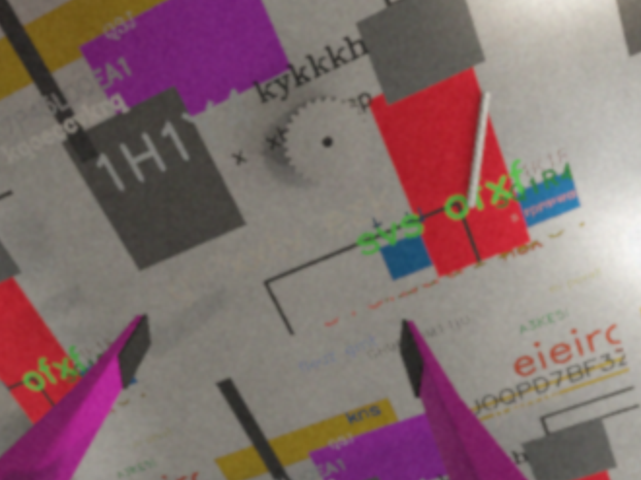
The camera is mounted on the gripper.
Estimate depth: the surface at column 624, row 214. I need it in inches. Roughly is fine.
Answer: 11 in from the camera.
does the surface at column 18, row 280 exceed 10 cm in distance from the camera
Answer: yes
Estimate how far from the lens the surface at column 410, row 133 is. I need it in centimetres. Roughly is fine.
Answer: The camera is 25 cm from the surface at column 410, row 133.
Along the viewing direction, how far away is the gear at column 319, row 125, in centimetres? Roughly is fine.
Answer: It's 22 cm away.
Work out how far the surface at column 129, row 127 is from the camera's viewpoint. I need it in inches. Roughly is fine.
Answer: Close to 9 in.
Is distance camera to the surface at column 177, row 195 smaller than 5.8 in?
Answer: no
